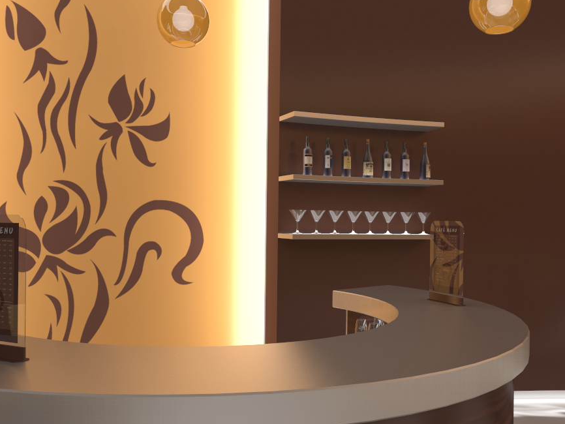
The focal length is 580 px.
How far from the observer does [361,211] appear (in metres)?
4.58

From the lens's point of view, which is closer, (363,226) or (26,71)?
(26,71)

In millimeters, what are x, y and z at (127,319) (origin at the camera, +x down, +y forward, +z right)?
(840, 4448, -1205)

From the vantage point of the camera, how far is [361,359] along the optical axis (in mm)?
1710

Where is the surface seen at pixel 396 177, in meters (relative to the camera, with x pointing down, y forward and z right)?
(-0.28, 4.68, 0.91)

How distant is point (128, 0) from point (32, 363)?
358cm

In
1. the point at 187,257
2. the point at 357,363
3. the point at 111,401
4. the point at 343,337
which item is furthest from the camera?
the point at 187,257

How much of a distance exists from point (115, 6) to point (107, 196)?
1.45 m

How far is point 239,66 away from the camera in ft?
16.4

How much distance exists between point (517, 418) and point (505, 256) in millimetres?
1283

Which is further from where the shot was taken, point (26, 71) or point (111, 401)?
point (26, 71)

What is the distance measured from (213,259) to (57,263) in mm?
1262

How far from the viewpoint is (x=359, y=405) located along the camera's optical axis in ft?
4.74

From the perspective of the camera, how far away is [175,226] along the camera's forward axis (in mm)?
4664

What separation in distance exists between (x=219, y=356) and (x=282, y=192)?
2683mm

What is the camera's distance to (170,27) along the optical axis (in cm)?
317

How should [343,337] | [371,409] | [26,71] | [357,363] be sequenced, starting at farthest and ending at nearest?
[26,71]
[343,337]
[357,363]
[371,409]

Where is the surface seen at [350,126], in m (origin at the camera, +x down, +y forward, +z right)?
(-0.66, 4.52, 0.52)

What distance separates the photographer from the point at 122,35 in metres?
4.45

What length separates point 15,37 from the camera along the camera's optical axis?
403 cm

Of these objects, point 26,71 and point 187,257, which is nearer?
point 26,71

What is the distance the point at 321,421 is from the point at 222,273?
3543 mm

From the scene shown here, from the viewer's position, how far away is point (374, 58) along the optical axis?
15.2 ft
